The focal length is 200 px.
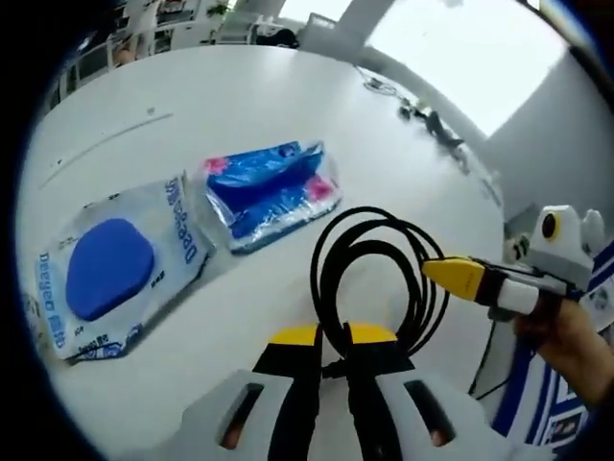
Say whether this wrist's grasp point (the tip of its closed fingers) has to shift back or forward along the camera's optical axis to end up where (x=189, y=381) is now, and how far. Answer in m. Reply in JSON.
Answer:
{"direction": "back", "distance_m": 0.032}

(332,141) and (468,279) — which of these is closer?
(468,279)

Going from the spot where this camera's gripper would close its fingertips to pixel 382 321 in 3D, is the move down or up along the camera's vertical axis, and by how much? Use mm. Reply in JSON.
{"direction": "down", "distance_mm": 31}

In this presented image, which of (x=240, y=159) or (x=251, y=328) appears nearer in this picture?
(x=251, y=328)

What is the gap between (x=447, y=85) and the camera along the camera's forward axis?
4.112 ft

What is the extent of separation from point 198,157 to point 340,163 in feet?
0.609

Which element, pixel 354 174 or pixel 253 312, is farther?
pixel 354 174

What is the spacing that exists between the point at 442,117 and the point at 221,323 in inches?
83.87

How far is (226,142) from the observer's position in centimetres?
20.8

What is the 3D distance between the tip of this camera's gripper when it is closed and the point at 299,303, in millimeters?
40

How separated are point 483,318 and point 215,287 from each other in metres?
0.392

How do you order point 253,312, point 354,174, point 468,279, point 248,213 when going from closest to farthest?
point 468,279 < point 253,312 < point 248,213 < point 354,174

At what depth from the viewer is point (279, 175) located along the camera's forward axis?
0.180m

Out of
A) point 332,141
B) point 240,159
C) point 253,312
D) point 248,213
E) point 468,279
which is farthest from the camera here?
point 332,141

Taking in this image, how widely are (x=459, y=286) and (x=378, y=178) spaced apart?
0.703 ft

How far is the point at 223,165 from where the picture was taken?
181 millimetres

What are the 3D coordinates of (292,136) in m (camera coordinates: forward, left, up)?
(0.261, 0.048, 0.141)

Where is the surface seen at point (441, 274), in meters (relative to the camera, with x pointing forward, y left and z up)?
(0.128, -0.083, -0.027)

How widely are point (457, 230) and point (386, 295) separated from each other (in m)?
0.246

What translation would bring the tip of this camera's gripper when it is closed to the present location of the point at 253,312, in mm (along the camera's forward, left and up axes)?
(16, 53, -7)

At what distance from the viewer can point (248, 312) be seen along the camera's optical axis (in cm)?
13.9

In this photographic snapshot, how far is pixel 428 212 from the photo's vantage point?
31.3 cm

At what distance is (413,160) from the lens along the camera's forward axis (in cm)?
39.7

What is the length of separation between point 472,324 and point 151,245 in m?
0.407

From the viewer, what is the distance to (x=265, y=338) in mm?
134

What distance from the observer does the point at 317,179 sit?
0.225m

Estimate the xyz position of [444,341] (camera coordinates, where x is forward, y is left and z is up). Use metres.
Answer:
(0.200, -0.148, -0.131)
